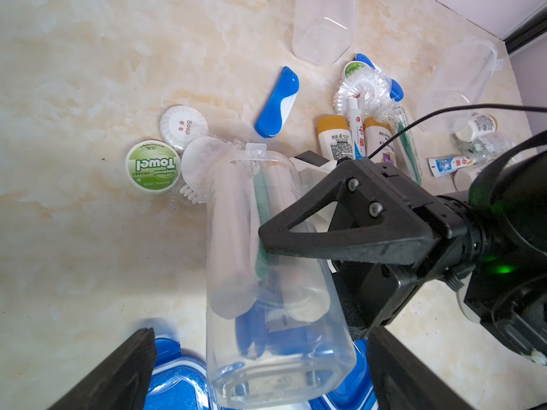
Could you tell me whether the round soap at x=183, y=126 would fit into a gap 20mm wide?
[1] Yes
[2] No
2
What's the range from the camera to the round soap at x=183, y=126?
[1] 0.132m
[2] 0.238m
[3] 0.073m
2
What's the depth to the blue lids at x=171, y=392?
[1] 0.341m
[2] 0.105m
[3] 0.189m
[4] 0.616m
3
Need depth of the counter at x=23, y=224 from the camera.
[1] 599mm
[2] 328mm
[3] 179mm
3
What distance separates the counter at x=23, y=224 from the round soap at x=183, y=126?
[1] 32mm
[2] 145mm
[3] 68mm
2
